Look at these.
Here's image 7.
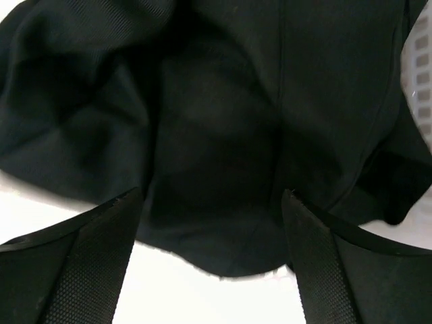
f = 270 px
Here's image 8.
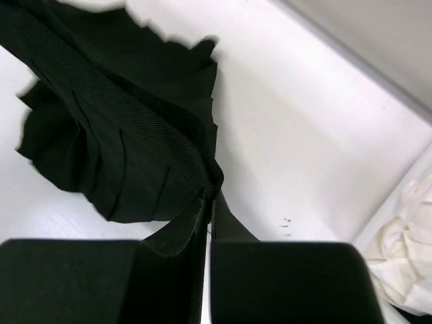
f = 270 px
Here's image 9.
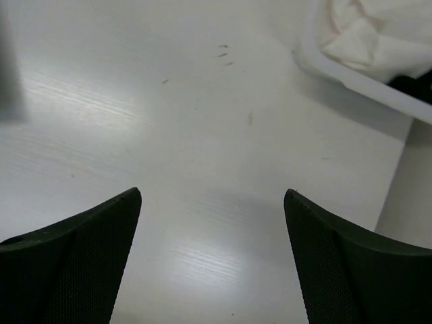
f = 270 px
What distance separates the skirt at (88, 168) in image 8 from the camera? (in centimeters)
40.9 cm

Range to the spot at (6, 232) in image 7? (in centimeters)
25.7 cm

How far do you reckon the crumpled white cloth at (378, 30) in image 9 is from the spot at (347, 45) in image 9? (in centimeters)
3.0 cm

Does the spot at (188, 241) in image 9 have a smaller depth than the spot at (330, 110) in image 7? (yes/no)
no

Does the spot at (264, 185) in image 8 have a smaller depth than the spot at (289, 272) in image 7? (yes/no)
no

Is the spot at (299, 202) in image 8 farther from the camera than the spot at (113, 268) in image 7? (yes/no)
yes

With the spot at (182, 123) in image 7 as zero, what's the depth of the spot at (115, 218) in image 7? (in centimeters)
-3.5 cm

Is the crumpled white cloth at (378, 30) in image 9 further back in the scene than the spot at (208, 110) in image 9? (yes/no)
no

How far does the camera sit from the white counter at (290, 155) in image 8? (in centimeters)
43.4 cm

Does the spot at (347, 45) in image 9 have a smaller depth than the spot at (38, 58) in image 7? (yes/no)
no

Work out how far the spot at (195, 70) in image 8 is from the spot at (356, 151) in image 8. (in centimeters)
29.8 cm

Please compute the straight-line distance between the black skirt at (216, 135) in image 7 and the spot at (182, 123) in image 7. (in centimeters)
2.0 cm

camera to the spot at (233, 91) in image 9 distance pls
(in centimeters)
34.3 cm

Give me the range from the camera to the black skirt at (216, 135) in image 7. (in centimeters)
14.7 cm

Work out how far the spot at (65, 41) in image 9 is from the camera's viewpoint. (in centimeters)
30.9 cm

